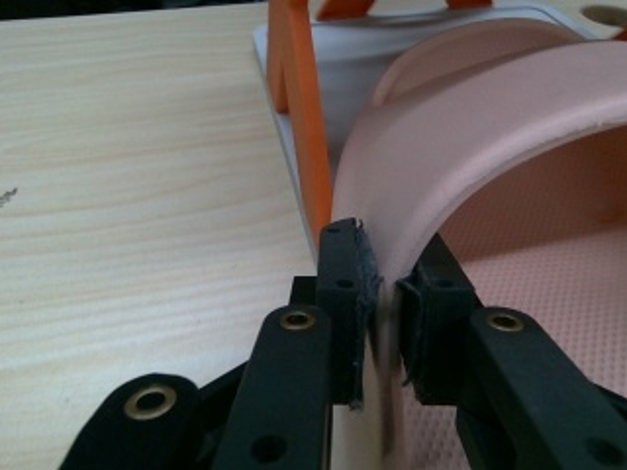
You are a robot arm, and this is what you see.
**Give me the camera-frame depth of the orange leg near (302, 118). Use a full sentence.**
From the viewpoint of this photo, the orange leg near (302, 118) is 152 mm away.

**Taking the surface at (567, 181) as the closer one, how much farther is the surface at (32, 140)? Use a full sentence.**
How much farther the surface at (32, 140) is than the surface at (567, 181) from the camera: 75 mm.

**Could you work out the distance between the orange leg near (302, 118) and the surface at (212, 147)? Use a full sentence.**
The distance of the orange leg near (302, 118) from the surface at (212, 147) is about 96 mm.

